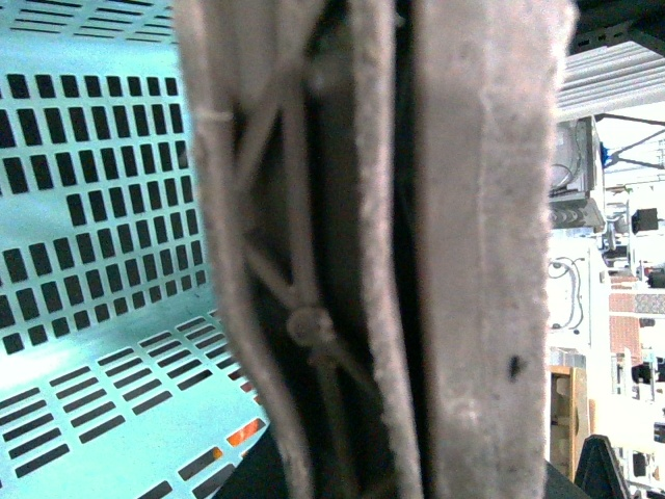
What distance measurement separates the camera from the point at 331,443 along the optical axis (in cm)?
5.9

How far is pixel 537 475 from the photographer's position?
5.7 cm
